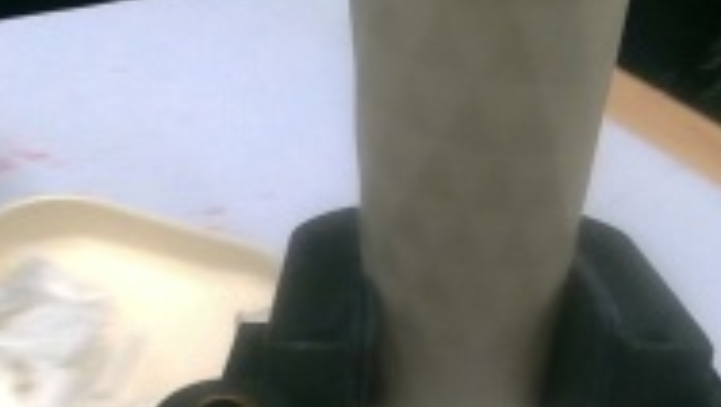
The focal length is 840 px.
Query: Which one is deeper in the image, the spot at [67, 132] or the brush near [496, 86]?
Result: spot at [67, 132]
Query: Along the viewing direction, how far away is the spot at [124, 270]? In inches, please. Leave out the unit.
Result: 11.5
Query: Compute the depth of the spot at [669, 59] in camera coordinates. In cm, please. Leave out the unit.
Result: 161.0
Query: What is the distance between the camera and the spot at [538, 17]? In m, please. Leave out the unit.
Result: 0.067
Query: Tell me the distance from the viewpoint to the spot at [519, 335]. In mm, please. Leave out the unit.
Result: 88
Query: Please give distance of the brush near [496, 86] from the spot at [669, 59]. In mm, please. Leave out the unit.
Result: 1668
